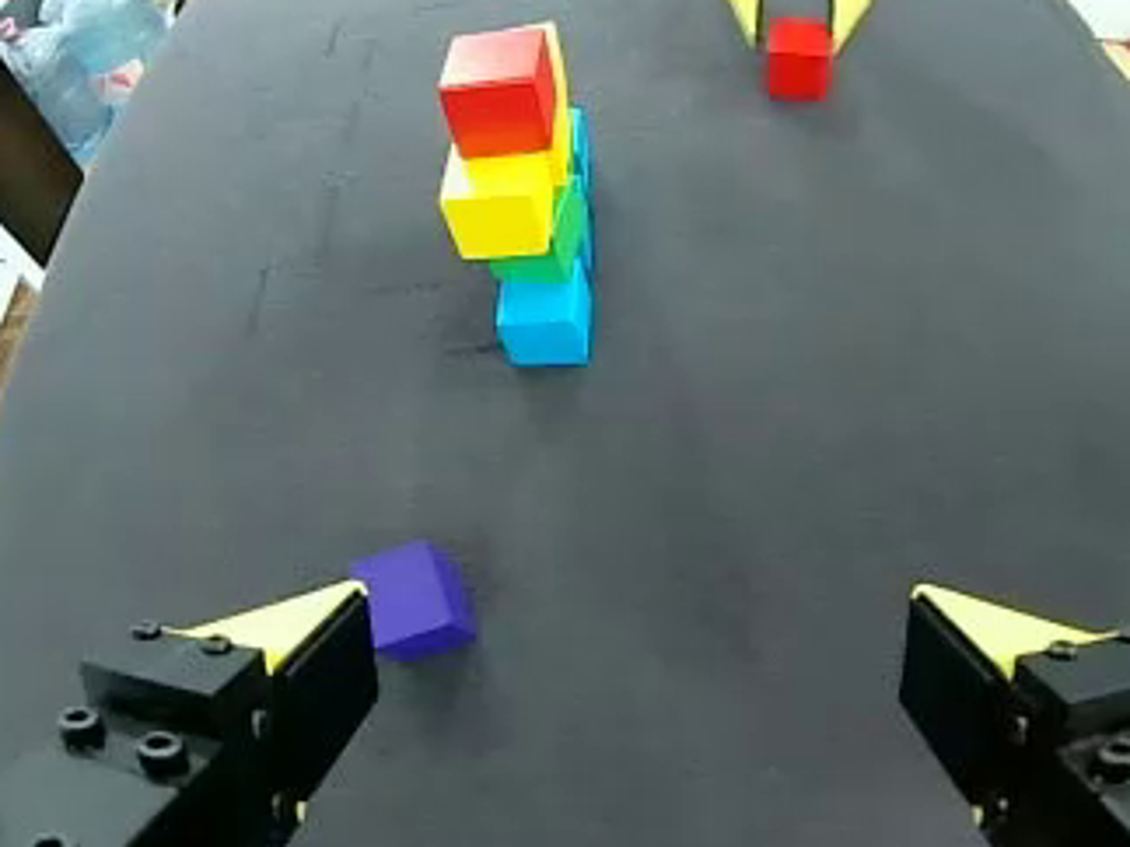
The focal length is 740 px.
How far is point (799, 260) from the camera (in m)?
0.309
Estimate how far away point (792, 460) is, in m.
0.261
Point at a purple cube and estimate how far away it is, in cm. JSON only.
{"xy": [418, 600], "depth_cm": 21.4}
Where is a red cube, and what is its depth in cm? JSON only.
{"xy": [498, 85], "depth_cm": 20.7}
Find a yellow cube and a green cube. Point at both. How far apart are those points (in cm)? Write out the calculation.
Yellow cube: at (498, 197), depth ≈ 22.3 cm
Green cube: at (551, 267), depth ≈ 26.2 cm
Gap across the image ≈ 2.2 cm
Depth gap = 26.2 - 22.3 = 3.9 cm
Distance = √(gap across the image² + depth gap²) = √(2.2² + 3.9²) = 4.5 cm
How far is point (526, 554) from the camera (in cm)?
24.9
